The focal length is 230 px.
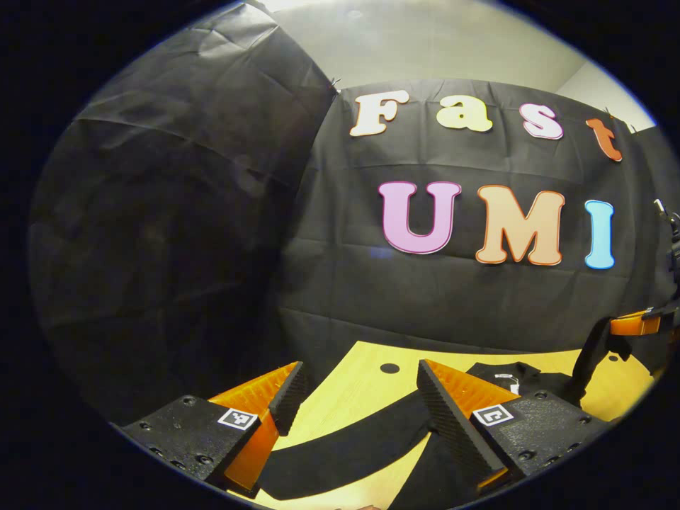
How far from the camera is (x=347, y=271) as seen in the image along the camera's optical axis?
2.922ft

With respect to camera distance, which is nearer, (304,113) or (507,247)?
(507,247)

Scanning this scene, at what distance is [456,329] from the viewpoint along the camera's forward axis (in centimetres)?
68.5

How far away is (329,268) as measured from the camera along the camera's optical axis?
92.2 cm

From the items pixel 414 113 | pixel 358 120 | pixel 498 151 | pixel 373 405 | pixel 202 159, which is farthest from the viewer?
pixel 358 120

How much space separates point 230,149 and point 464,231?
0.78 m

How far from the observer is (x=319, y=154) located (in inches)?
38.12

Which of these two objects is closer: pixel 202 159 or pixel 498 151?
pixel 202 159

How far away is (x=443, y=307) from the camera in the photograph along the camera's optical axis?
2.335 ft

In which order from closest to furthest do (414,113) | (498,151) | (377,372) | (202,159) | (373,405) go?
(373,405), (202,159), (377,372), (498,151), (414,113)

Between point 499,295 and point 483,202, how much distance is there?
0.37 metres

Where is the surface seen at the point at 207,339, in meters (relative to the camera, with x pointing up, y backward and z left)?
(-0.254, -0.489, 0.365)

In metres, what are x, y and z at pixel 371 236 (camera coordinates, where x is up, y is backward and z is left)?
(0.079, -0.849, -0.120)

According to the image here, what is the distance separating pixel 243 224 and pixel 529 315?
3.302 ft

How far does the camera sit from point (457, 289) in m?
0.69

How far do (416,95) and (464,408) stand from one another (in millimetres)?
1184

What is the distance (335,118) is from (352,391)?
1248mm

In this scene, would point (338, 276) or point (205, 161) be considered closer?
point (205, 161)

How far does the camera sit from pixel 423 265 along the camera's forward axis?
0.74m

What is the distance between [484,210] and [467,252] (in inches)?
7.05

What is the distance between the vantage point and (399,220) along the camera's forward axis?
0.79 meters

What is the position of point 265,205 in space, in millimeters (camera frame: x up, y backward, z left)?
(191, -716, 253)

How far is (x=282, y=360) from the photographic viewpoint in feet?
2.91
